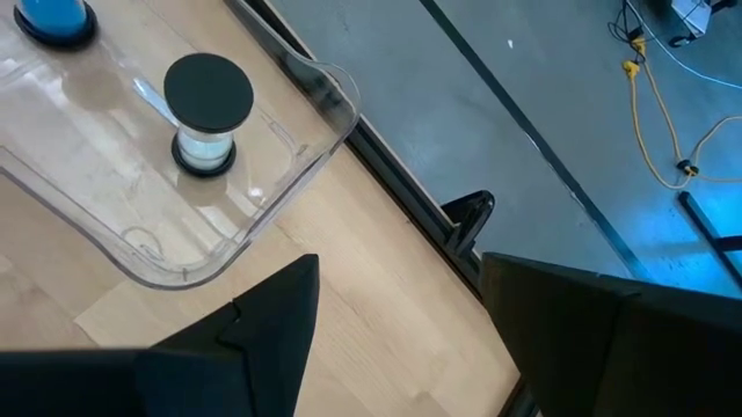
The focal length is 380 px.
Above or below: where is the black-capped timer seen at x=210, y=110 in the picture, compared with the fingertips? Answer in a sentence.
In the picture, the black-capped timer seen at x=210, y=110 is above the fingertips.

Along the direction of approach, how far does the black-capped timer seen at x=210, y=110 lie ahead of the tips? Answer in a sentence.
The gripper's remaining advance to be level with the black-capped timer seen at x=210, y=110 is 0.117 meters.

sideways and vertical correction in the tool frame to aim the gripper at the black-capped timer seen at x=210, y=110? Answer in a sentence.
The in-plane displacement from the gripper axis to the black-capped timer seen at x=210, y=110 amounts to 0.099 meters to the left and 0.033 meters up.

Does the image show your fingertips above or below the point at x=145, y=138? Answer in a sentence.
The fingertips appear below the point at x=145, y=138 in the image.

